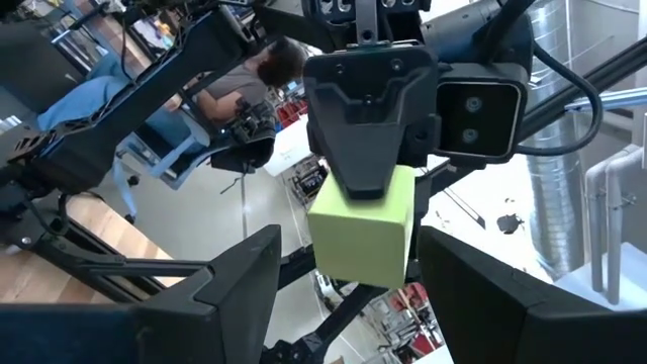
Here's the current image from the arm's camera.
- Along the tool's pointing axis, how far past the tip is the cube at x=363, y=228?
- 0.6in.
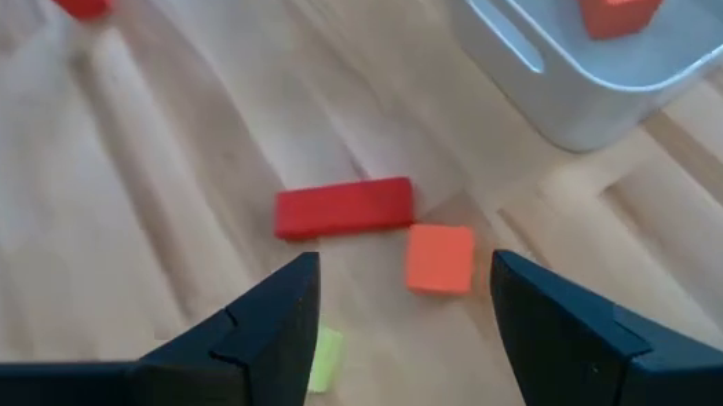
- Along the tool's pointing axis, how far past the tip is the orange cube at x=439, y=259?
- 3.4in.
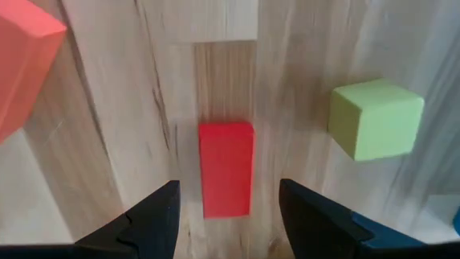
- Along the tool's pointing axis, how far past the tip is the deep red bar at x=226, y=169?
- 1.7in.
